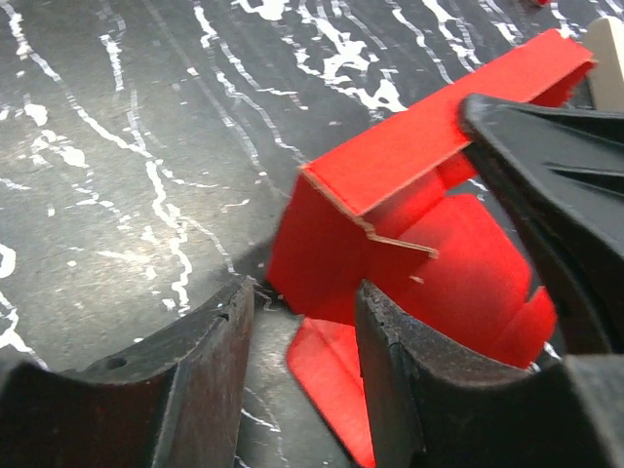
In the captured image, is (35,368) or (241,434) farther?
(241,434)

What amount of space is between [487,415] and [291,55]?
0.220 metres

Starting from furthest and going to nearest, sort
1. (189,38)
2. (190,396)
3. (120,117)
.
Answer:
1. (189,38)
2. (120,117)
3. (190,396)

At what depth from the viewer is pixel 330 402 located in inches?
7.25

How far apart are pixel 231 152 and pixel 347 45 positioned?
0.108 m

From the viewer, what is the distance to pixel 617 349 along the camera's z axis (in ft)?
0.440

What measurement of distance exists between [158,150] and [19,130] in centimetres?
5.1

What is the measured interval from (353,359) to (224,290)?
87mm

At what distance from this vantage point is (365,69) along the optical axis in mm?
252

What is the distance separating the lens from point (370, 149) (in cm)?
14.1

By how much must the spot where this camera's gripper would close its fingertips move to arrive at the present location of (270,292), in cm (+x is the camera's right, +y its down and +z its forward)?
(-1.5, 0.7, 4.0)

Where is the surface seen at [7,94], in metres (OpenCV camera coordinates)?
(-0.118, -0.054, 0.162)

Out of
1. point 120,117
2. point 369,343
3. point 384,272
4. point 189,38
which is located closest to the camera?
point 369,343

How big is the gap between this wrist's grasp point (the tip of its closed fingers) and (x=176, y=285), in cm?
5.7

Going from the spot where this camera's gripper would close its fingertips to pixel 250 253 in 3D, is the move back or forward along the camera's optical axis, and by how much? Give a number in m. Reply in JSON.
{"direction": "forward", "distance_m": 0.040}

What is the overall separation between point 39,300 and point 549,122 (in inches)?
7.61

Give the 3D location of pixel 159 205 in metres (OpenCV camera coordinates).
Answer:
(-0.064, -0.012, 0.177)

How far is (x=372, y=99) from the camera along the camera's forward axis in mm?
248

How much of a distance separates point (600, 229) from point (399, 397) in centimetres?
9.5

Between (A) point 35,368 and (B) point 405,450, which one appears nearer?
(A) point 35,368

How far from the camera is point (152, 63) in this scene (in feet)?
0.631

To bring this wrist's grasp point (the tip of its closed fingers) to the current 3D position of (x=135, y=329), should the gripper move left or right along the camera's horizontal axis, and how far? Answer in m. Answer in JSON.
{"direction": "left", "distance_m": 0.065}

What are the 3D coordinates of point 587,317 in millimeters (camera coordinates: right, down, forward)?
(93, 28, 141)

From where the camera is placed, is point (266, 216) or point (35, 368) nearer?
point (35, 368)

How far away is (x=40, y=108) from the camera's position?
0.166m

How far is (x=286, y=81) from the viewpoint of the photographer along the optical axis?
0.733 ft

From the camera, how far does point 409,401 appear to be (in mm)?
71
